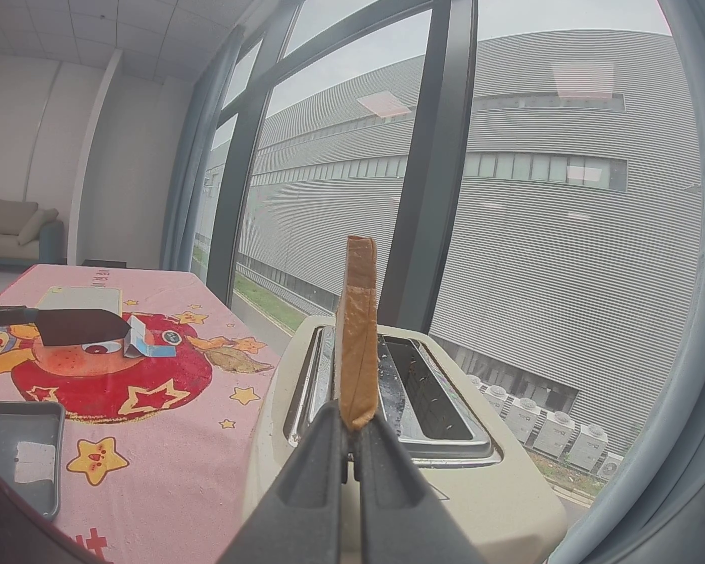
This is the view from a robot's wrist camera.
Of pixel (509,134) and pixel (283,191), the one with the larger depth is pixel (283,191).
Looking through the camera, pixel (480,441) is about 9.9 centimeters away.
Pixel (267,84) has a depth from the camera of 143.8 centimeters.
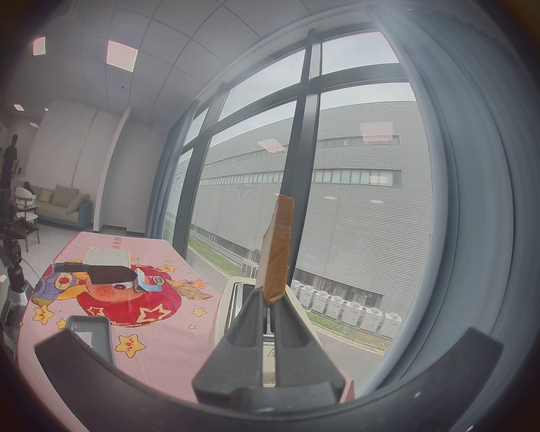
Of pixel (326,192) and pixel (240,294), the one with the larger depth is pixel (326,192).
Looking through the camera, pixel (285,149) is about 81.2 centimeters away.
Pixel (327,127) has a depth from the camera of 66.7 centimeters.
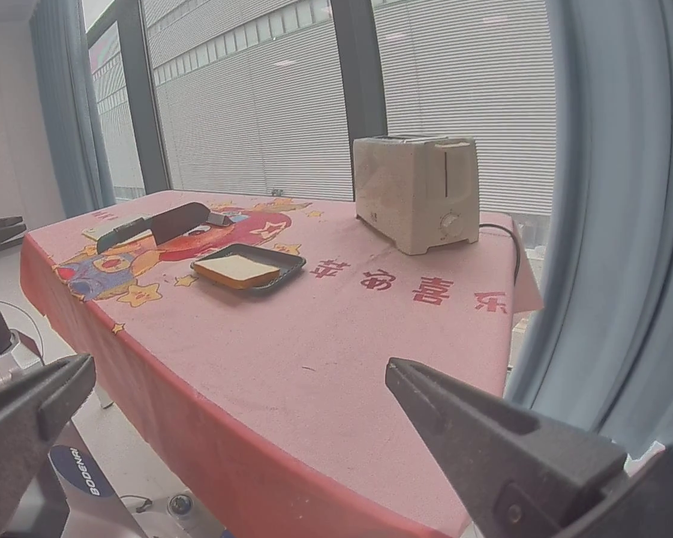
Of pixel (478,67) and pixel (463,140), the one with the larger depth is pixel (478,67).
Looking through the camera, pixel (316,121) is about 106.3 centimeters away.
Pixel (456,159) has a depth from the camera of 42.6 centimeters.
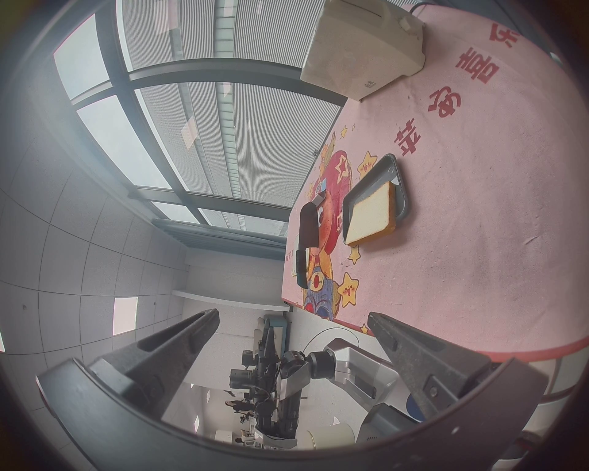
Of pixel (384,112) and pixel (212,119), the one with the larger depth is pixel (212,119).
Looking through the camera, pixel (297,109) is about 72.0 centimeters away.
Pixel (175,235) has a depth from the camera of 264.1 centimeters.
